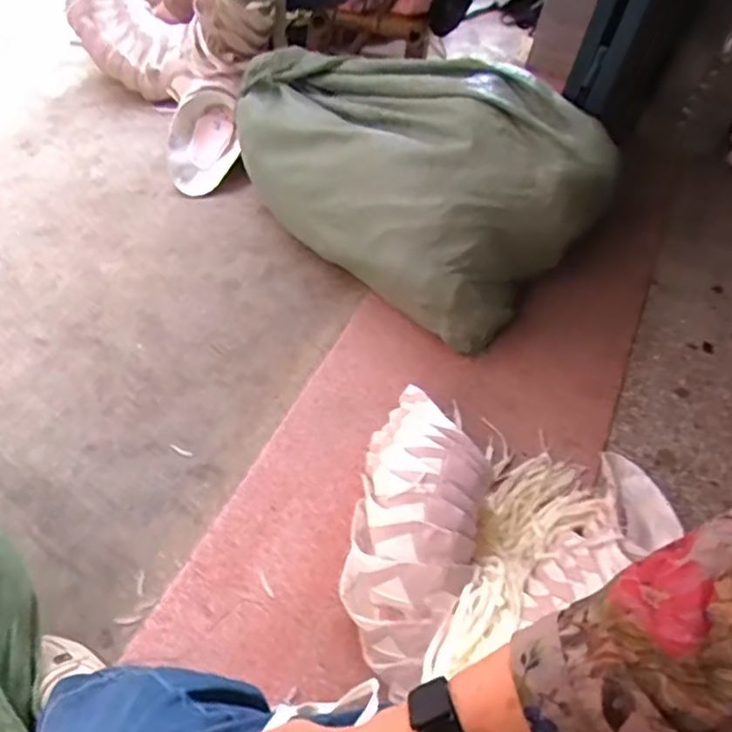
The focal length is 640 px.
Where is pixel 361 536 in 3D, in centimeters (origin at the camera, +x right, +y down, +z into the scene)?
(-0.6, 22.7, 84.7)

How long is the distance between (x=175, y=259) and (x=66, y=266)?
0.220m

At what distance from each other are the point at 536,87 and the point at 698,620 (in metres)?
1.044

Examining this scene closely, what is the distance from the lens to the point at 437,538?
79.3 cm

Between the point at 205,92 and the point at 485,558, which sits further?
the point at 205,92

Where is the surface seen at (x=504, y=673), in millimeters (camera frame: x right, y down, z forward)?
(67, 150, 310)

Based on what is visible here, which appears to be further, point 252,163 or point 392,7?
point 392,7

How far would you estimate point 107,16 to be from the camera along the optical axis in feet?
5.189

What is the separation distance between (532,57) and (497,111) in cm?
119.4

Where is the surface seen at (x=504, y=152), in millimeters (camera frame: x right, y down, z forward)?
(230, -354, 1058)

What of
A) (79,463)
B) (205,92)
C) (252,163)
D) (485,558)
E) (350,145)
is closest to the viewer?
(485,558)

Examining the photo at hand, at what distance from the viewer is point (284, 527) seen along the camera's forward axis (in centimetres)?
94.3

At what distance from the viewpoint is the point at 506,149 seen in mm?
1056

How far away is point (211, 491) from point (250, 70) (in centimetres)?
84.7

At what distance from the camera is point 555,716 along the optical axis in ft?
0.951

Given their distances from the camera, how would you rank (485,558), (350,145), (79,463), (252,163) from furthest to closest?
1. (252,163)
2. (350,145)
3. (79,463)
4. (485,558)

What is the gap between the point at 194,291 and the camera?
1.258m

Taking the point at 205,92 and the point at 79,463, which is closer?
the point at 79,463

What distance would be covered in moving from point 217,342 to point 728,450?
0.943 m

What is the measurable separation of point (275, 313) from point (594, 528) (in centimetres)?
68.8

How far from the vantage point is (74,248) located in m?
1.323

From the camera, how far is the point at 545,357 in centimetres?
123.2

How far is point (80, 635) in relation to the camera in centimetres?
83.4
